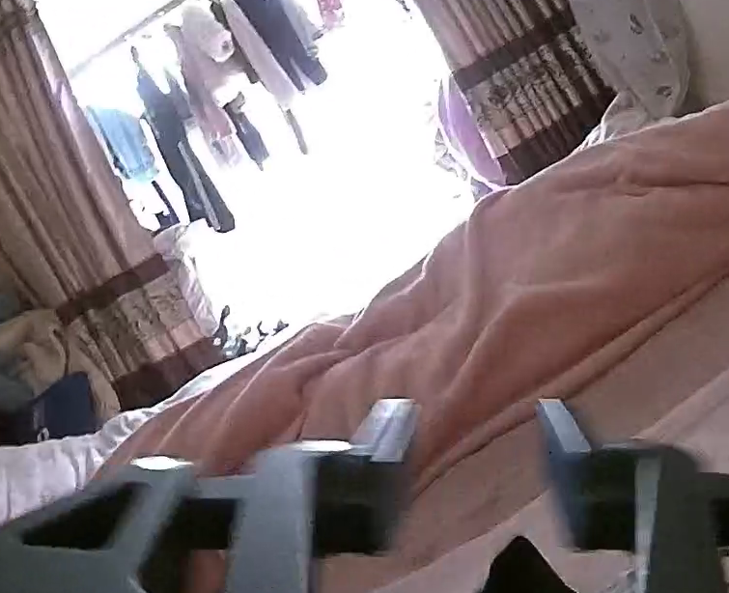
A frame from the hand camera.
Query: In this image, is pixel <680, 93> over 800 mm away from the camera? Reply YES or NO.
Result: YES.
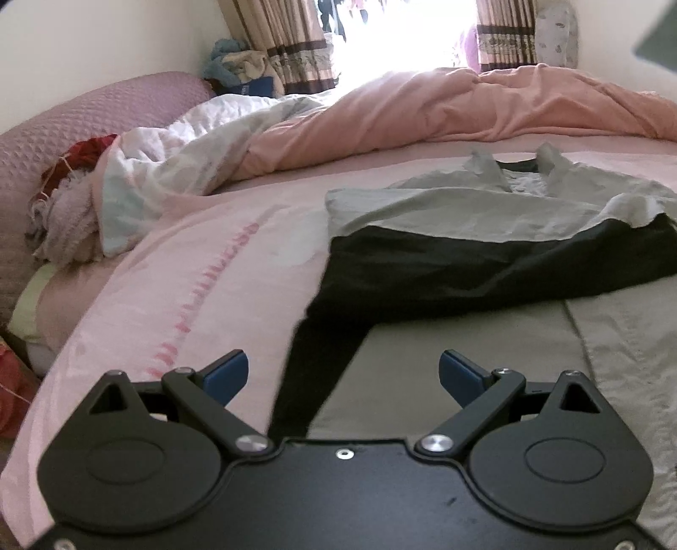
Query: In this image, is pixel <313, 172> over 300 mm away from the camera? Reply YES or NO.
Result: YES.
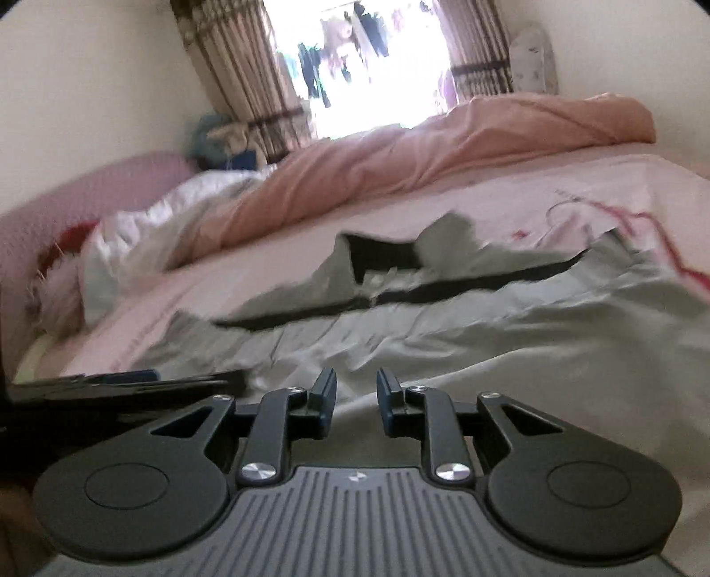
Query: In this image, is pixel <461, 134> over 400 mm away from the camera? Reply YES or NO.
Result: YES.
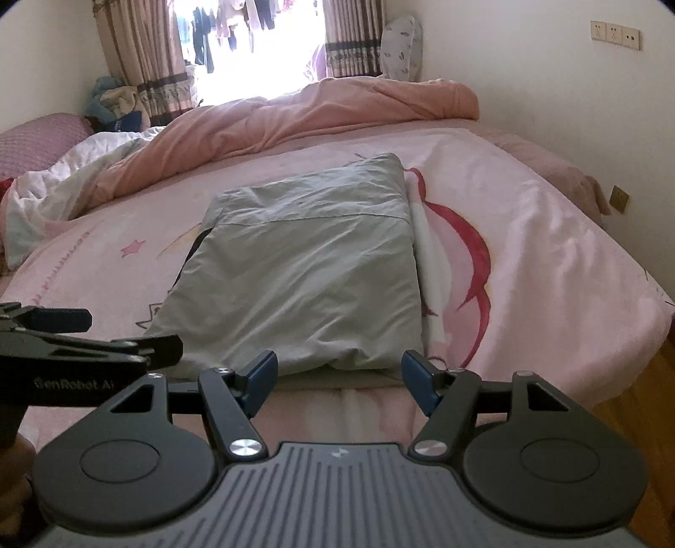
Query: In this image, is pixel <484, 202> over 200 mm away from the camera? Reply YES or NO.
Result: YES.
